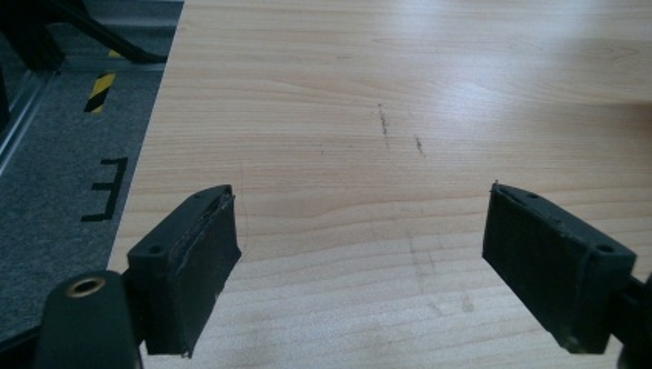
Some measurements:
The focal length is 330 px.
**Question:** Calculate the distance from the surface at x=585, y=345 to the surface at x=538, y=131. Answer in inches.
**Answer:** My estimate is 8.2 in.

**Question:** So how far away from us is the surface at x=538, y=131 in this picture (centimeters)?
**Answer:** I'd say 23.9 cm.

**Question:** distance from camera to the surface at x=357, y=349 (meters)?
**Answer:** Depth: 0.145 m.

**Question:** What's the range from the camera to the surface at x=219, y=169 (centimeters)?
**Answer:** Looks like 19.4 cm.

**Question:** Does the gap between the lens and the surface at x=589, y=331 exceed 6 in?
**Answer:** No

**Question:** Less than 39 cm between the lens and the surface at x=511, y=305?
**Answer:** Yes

